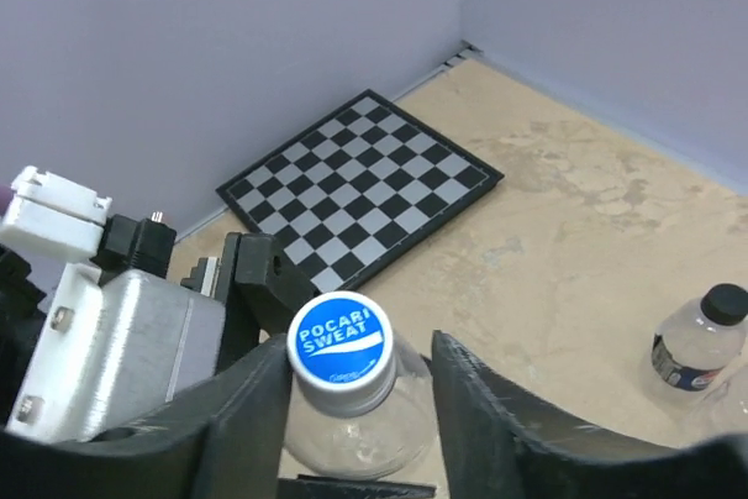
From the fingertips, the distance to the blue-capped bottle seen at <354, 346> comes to 2.2 cm.
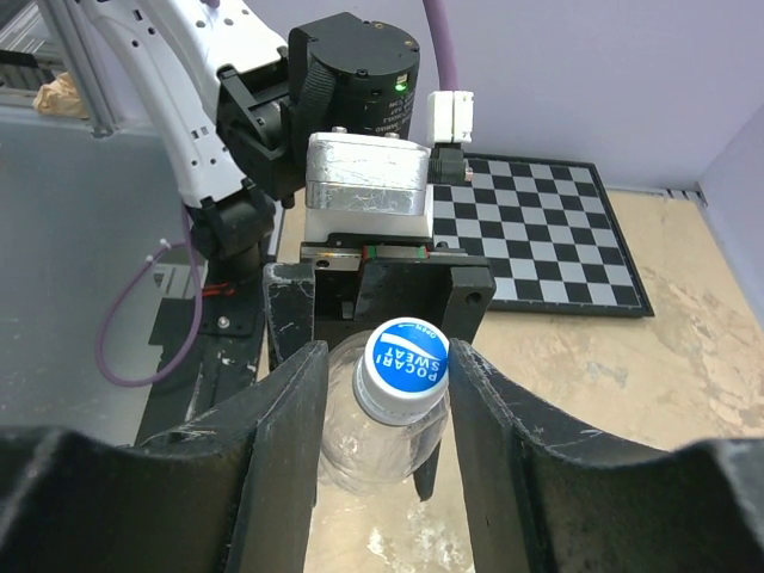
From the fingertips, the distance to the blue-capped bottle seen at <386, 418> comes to 2.4 cm.
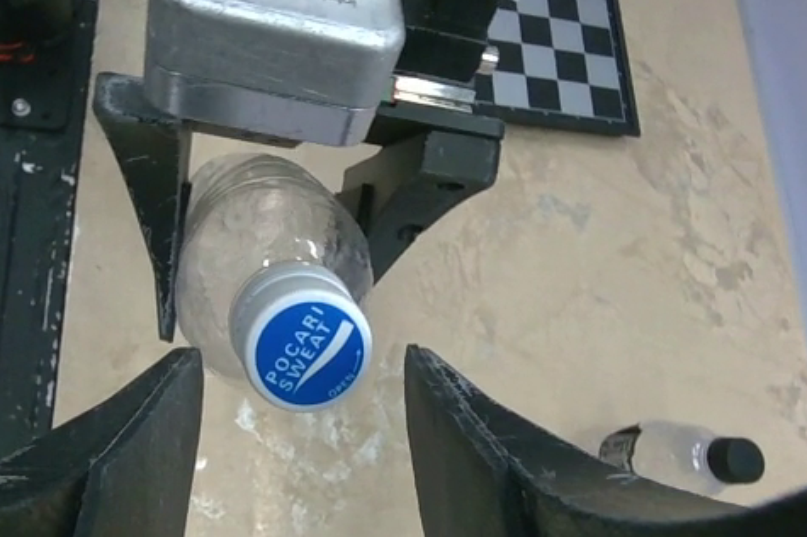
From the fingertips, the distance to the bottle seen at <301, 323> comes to 1.0 cm.
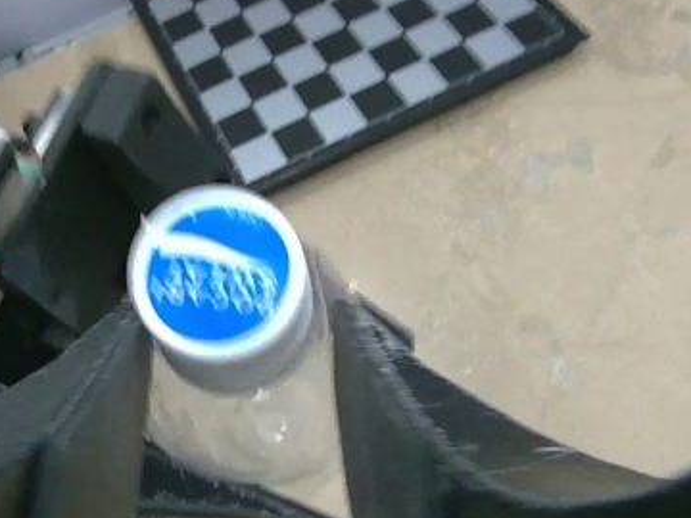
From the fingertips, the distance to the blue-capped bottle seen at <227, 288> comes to 3.0 cm.
